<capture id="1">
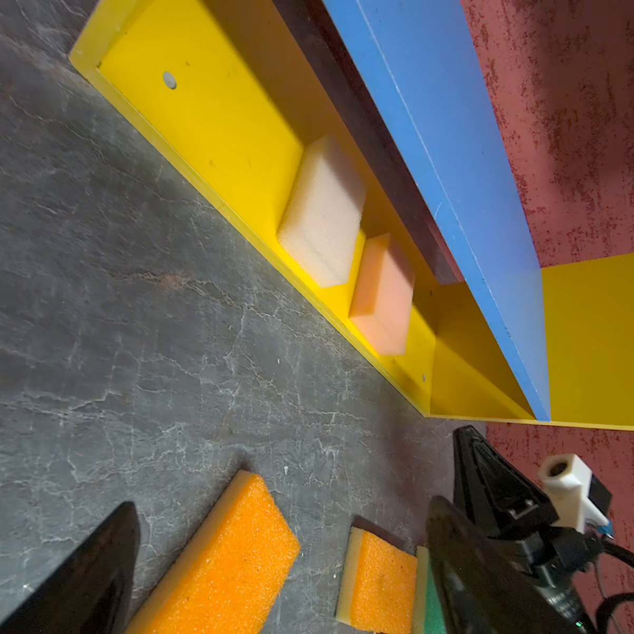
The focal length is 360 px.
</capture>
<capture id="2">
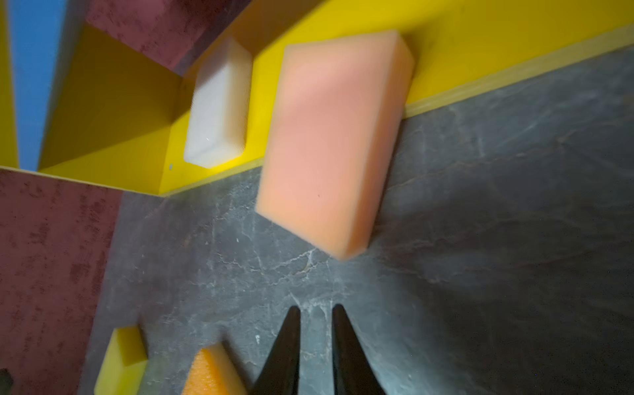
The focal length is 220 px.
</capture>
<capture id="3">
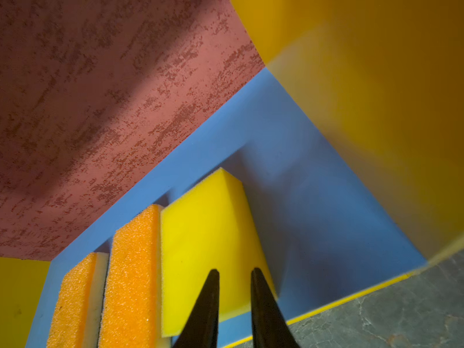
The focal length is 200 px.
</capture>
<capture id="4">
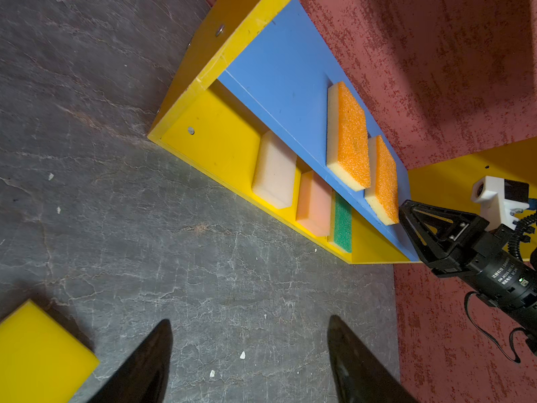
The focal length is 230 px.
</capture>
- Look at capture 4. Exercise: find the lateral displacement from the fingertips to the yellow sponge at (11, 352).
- left by 16.1 cm
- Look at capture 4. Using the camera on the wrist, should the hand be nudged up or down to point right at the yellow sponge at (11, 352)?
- down
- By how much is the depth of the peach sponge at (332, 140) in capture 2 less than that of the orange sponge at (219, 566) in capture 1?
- 9.3 cm
